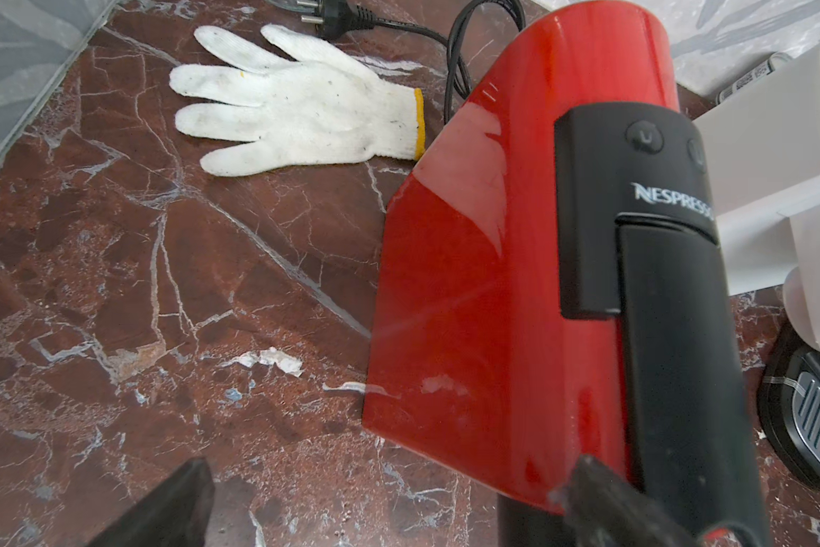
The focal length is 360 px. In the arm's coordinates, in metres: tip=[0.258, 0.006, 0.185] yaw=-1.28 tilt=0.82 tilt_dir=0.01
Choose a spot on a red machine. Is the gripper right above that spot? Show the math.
Red machine: at (553, 333)
Where the gripper would land: (323, 425)
Offset right in the image ~ 0.053 m
Offset up in the image ~ 0.036 m
Image right, in the arm's axes = (cos(yaw), sin(yaw)) = (cos(-1.28), sin(-1.28)) = (0.287, -0.958)
Image up, in the arm's axes = (-sin(yaw), cos(yaw)) = (0.958, 0.287)
Move = offset right * image right + offset up * image up = 0.053 * (0.287, -0.958) + 0.036 * (0.958, 0.287) = (0.050, -0.040) m
New position = tip + move = (0.258, 0.006) + (0.050, -0.040) = (0.308, -0.034) m
Length of the move = sqrt(0.050**2 + (-0.040)**2) = 0.064 m
Lined up (within 0.02 m)? 0.064 >= 0.02, so no
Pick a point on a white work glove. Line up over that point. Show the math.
White work glove: at (313, 110)
Where the gripper would land: (323, 425)
Offset right in the image ~ -0.021 m
Offset up in the image ~ 0.239 m
Image right, in the arm's axes = (cos(yaw), sin(yaw)) = (cos(-1.28), sin(-1.28)) = (0.287, -0.958)
Image up, in the arm's axes = (-sin(yaw), cos(yaw)) = (0.958, 0.287)
Move = offset right * image right + offset up * image up = -0.021 * (0.287, -0.958) + 0.239 * (0.958, 0.287) = (0.223, 0.089) m
New position = tip + move = (0.258, 0.006) + (0.223, 0.089) = (0.481, 0.095) m
Length of the move = sqrt(0.223**2 + 0.089**2) = 0.240 m
Lined up before moving (within 0.02 m)? 0.240 >= 0.02, so no
